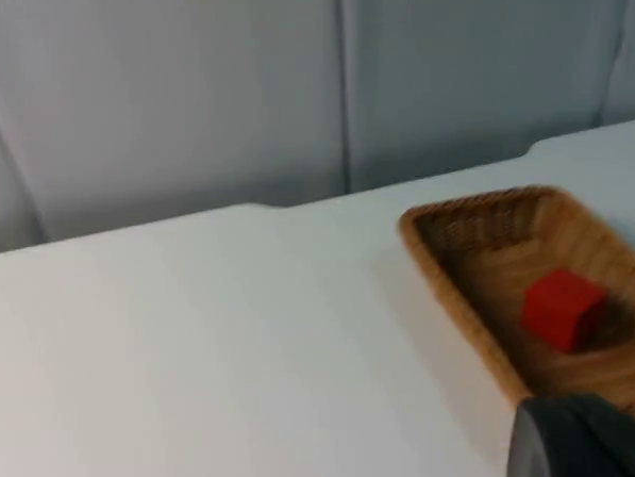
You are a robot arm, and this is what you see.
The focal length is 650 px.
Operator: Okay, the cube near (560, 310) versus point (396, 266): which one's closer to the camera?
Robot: the cube near (560, 310)
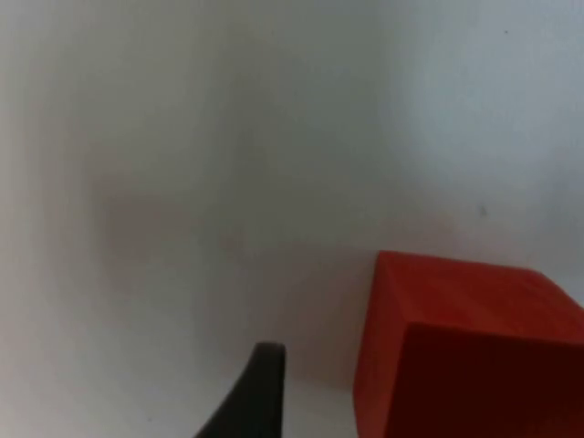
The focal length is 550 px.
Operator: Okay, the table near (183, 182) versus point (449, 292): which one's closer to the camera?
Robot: point (449, 292)
